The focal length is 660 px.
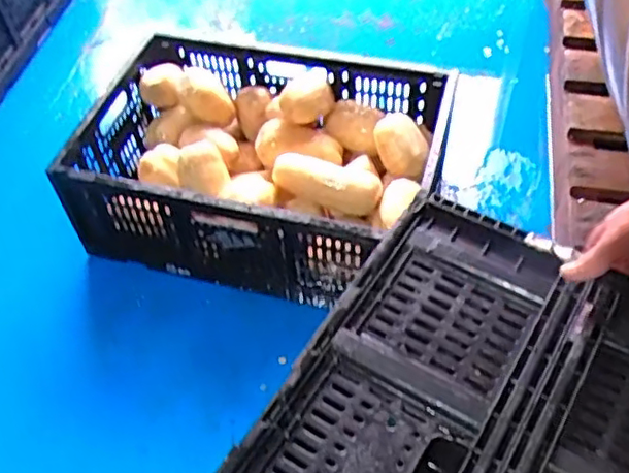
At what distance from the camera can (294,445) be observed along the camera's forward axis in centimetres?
57.1

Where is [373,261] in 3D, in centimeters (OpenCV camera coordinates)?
(6.1, 2.6, 67.8)

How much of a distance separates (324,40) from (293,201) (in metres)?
0.862

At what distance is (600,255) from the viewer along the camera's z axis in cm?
58.8

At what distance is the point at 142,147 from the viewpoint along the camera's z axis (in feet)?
4.717

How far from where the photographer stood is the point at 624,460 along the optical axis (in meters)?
0.548

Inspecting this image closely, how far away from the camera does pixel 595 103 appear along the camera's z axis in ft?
4.081

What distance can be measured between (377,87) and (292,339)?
513mm

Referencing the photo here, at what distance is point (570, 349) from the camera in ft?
1.966

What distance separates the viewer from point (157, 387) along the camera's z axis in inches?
42.30

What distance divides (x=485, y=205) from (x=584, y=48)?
0.408 meters

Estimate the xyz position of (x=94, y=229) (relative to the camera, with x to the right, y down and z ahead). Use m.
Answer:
(-0.403, -0.012, 1.194)

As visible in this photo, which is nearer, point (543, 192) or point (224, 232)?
point (224, 232)

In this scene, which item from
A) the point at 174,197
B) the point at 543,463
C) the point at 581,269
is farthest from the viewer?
the point at 174,197

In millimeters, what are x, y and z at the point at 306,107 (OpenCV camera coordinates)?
(-14, -239, 1218)

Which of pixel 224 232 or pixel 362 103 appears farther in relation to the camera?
pixel 362 103

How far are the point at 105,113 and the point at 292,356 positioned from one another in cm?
64.5

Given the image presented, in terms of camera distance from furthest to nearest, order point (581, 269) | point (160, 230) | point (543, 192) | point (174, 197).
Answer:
1. point (543, 192)
2. point (160, 230)
3. point (174, 197)
4. point (581, 269)

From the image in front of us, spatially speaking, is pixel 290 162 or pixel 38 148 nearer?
pixel 290 162

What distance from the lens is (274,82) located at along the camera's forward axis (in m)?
1.393

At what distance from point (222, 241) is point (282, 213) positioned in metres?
0.174

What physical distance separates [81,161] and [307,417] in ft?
2.606

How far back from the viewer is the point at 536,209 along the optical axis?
4.321 ft
